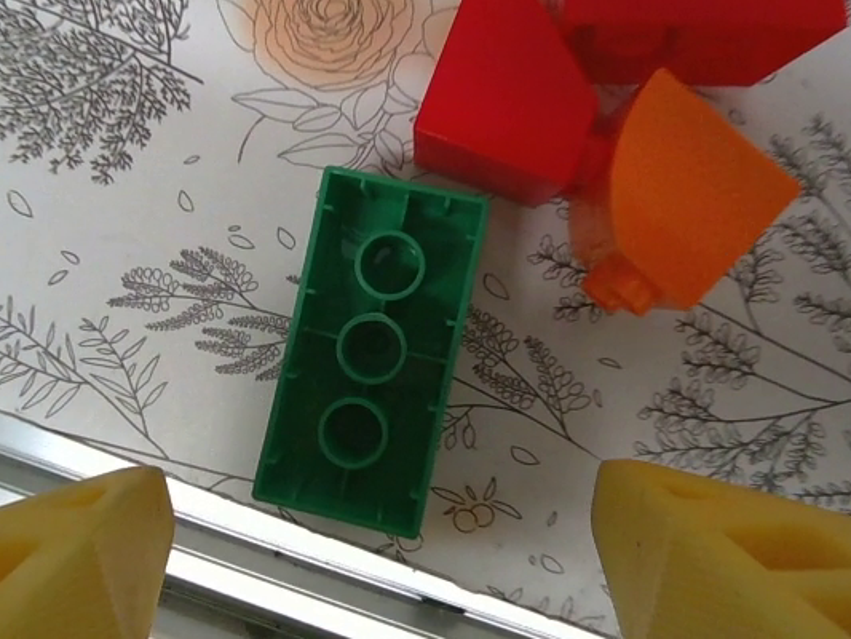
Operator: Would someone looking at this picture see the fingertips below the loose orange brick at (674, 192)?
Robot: yes
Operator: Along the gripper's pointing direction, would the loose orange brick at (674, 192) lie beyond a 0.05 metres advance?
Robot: no
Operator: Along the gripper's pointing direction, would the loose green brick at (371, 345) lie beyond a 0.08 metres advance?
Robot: no
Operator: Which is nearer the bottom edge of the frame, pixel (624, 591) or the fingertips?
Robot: pixel (624, 591)
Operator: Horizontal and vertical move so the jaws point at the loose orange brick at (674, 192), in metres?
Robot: 0.050 to the right, then 0.037 up
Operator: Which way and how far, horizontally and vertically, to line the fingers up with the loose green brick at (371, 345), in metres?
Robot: 0.002 to the left, then 0.004 up
